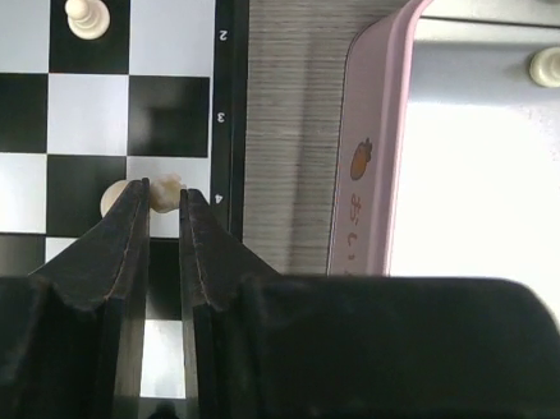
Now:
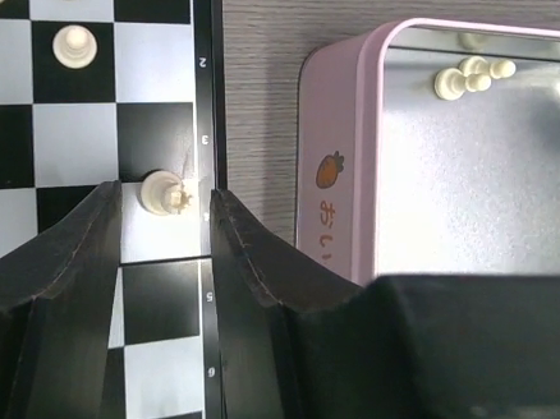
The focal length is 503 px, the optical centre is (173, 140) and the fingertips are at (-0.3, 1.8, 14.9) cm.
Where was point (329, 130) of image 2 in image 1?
[364, 115]
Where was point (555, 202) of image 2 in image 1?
out of view
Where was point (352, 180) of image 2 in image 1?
[375, 172]
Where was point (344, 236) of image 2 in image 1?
[364, 236]
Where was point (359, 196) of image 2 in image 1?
[379, 190]
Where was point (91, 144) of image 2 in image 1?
[102, 116]
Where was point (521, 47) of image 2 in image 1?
out of view
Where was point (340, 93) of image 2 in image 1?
[374, 72]
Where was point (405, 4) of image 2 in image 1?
out of view
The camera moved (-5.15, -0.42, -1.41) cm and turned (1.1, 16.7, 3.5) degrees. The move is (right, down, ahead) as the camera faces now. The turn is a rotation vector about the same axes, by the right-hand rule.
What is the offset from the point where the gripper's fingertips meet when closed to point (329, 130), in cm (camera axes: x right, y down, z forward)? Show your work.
Same point in image 1: (364, 115)
Lens distortion: small
Without the rotation = (364, 115) rotated by (-1.1, -16.7, -3.5) degrees = (208, 119)
Parallax in x = 208 - 329 = -121 px
Pixels from centre = 208 - 173 = 35 px
Depth = (focal length × move right - pixels from centre × move ahead) / parallax = (503 × (-5.15) - 35 × (-1.41)) / (-121) = (-2590.45 - (-49.35)) / (-121) = -2541.1 / (-121) = 21.0 cm
Right of the camera = (x - centre x) × depth / focal length = (329 - 173) × 21.0 / 503 = 6.5 cm
Down from the camera = (y - centre y) × depth / focal length = (130 - 140) × 21.0 / 503 = -0.4 cm
Offset = (right, down, depth) - fingertips = (6.5, -0.4, 21.0) - (-0.3, 1.8, 14.9) = (6.8, -2.2, 6.1) cm
Would closing now pinch that exact spot? no
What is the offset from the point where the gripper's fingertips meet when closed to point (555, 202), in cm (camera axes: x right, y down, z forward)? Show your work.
Same point in image 1: out of view, so can't triangulate
Depth ≈ 27.1 cm
Right of the camera ≈ 20.9 cm
Down from the camera ≈ 3.4 cm
Offset = (right, down, depth) - fingertips = (20.9, 3.4, 27.1) - (-0.3, 1.8, 14.9) = (21.2, 1.6, 12.2) cm
Would closing now pinch that exact spot? no
